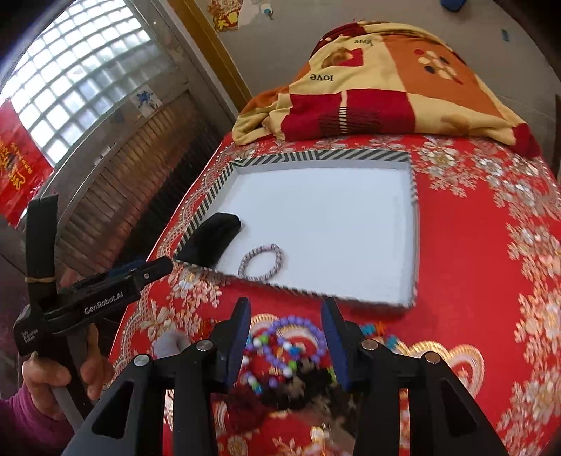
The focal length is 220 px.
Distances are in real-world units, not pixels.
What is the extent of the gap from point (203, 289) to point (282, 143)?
338 mm

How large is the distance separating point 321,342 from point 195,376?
165mm

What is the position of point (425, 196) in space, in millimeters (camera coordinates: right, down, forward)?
(199, -73, 247)

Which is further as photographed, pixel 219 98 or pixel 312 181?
pixel 219 98

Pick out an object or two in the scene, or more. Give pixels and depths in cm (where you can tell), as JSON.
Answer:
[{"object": "folded blanket", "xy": [386, 91], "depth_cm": 31.0}, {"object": "striped-rim tray", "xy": [316, 154], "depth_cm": 32.4}, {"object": "braided bracelet", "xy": [261, 263]}]

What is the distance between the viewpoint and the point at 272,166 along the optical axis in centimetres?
37.7

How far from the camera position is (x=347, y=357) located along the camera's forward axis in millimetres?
72

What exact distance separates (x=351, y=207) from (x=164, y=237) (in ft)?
1.24

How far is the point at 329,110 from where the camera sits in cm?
35.9

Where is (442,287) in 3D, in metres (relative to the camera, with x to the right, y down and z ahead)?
(0.172, 0.041, 0.185)

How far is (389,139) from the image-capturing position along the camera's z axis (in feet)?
1.08

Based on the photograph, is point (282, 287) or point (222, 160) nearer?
point (282, 287)

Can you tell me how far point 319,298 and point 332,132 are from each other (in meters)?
0.32

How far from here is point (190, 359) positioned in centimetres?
6.8

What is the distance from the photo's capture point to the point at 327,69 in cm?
36.9

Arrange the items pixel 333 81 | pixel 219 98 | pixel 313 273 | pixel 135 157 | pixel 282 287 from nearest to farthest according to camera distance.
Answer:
pixel 282 287 → pixel 313 273 → pixel 333 81 → pixel 135 157 → pixel 219 98

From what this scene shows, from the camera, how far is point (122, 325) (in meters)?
0.34

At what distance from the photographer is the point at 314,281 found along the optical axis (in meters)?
0.24
